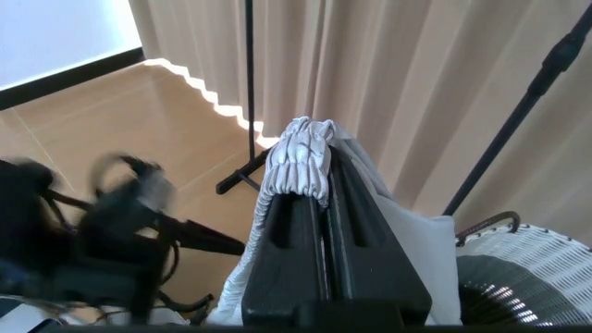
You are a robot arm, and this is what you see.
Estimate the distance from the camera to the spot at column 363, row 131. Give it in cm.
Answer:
102 cm.
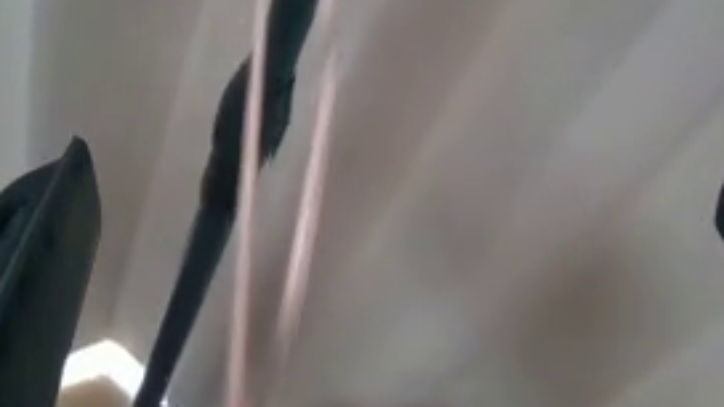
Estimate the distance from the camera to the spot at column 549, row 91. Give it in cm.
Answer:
62 cm.
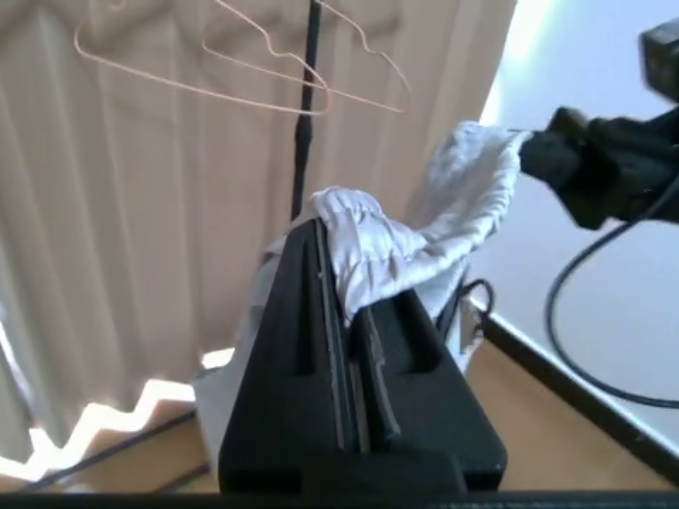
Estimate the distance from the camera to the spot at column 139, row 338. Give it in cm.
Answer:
108 cm.
